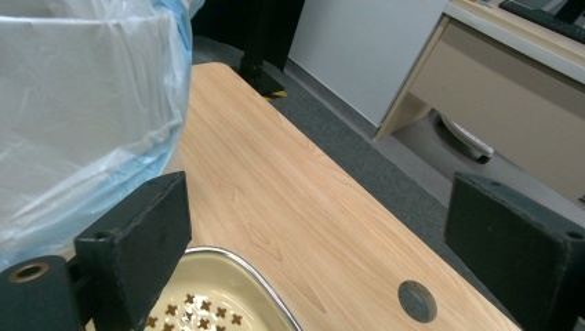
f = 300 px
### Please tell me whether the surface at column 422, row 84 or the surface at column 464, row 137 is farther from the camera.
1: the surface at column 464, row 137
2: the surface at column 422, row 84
1

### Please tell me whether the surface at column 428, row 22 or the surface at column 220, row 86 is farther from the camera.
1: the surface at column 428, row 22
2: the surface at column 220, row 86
1

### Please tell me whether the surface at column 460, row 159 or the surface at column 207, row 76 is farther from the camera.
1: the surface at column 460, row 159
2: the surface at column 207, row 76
1

